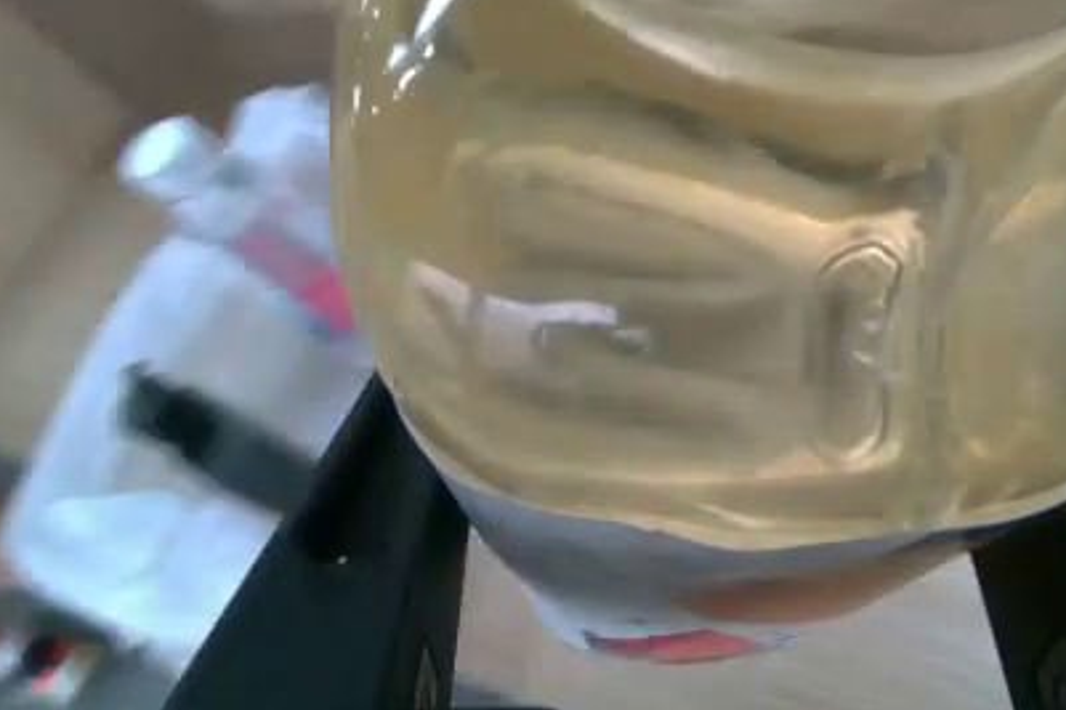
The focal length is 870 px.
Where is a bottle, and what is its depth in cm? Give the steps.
Location: (235, 208)
Endpoints: (230, 252), (279, 182)
Span in the image = sqrt((279 - 230)^2 + (252 - 182)^2) = 85 px
Actual span: about 4.7 cm
Depth = focal length * actual span / span in the image = 870 * 4.7 / 85 = 48.1 cm
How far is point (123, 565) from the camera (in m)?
0.44
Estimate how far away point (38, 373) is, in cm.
68.1
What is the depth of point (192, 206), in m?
0.44
